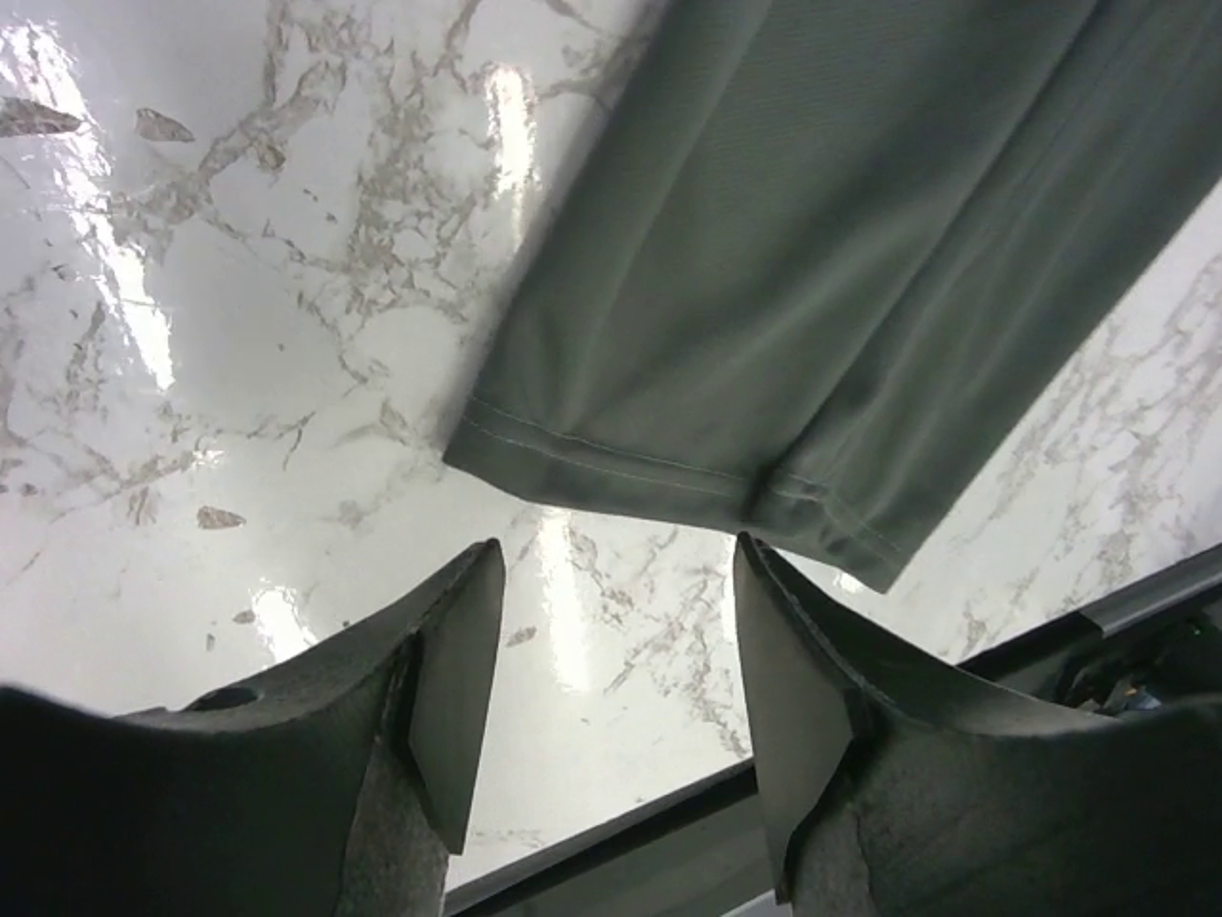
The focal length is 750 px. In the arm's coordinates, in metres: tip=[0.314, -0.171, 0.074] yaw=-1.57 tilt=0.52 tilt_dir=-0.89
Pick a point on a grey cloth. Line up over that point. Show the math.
Grey cloth: at (850, 218)
Going straight down, the gripper lands at: (525, 424)
Error right in the picture ≈ 0.103 m
Error up in the picture ≈ 0.040 m
Picture right, in the arm's axes = (cos(yaw), sin(yaw)) = (cos(-1.57), sin(-1.57)) = (0.001, -1.000)
Picture up, in the arm's axes = (-sin(yaw), cos(yaw)) = (1.000, 0.001)
Move = error right × picture right + error up × picture up = 0.103 × (0.001, -1.000) + 0.040 × (1.000, 0.001) = (0.040, -0.103) m
Goal = tip + move = (0.314, -0.171) + (0.040, -0.103) = (0.354, -0.274) m
Distance to move = √(0.040² + (-0.103)²) = 0.110 m
Lined up before the move (within 0.02 m)? 0.110 ≥ 0.02, so no
